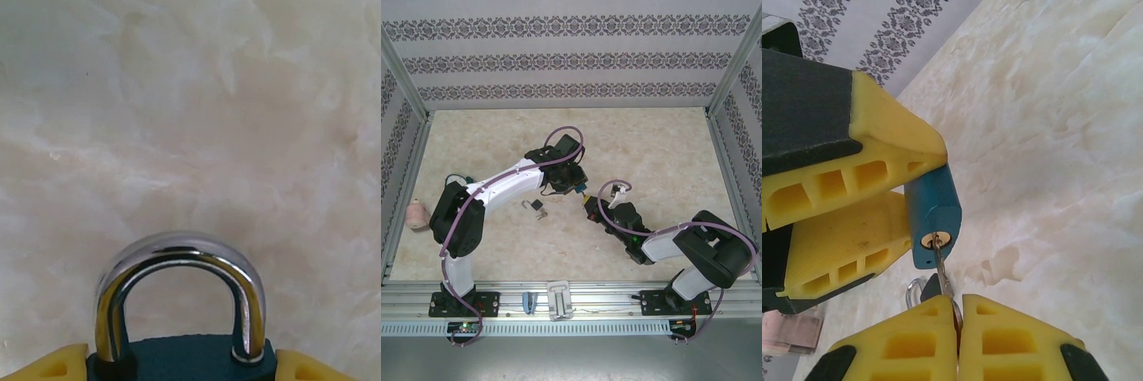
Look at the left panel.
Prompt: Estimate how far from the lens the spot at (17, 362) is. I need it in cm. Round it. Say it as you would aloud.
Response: Eighteen centimetres

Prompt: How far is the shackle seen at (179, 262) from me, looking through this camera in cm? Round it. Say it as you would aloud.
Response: Eight centimetres

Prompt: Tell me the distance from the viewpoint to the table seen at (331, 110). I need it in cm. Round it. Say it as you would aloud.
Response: Twenty-three centimetres

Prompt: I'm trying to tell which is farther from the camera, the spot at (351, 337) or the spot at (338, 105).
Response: The spot at (351, 337)

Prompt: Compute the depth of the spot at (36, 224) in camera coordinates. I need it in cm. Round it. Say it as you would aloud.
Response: Seventeen centimetres

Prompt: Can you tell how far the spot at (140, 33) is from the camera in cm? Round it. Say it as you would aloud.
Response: Seventeen centimetres

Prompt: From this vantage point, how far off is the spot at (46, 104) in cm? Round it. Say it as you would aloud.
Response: Sixteen centimetres

